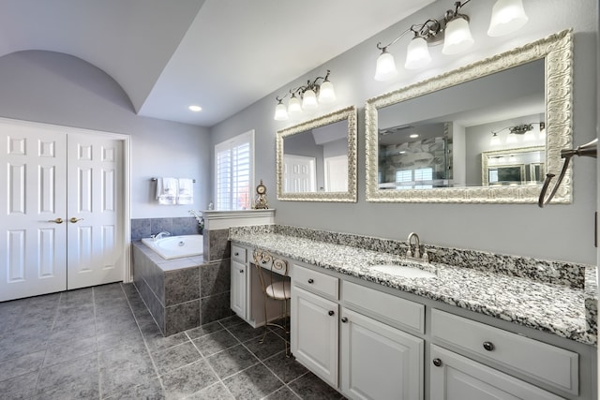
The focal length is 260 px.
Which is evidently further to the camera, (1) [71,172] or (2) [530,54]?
(1) [71,172]

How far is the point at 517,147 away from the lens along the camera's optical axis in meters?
1.30

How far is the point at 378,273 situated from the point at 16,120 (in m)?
4.18

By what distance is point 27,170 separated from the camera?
9.92ft

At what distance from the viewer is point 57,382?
166cm

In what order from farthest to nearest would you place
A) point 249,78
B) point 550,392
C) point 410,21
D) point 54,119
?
point 54,119
point 249,78
point 410,21
point 550,392

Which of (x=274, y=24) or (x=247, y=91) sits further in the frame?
(x=247, y=91)

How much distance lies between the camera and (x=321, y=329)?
1.58 metres

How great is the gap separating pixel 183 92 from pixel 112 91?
1.30 meters

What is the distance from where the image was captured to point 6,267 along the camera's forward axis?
2924 mm

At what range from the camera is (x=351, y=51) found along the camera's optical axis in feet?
6.89

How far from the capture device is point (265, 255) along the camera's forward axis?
204 centimetres

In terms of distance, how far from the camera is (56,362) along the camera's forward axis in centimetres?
186

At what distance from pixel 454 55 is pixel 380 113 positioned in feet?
1.79

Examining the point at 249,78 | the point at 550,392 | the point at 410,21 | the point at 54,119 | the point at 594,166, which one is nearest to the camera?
the point at 550,392

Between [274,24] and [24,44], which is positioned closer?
[274,24]

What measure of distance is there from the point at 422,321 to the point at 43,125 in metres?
4.33

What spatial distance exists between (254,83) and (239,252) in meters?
1.78

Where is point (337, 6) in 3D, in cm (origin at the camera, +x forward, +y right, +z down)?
(165, 24, -125)

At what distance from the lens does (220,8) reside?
1668mm

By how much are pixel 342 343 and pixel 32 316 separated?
317 cm

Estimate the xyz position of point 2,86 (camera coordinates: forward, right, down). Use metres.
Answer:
(2.84, -3.31, -1.26)

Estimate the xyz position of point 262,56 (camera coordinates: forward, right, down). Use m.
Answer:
(2.24, -0.33, -1.26)
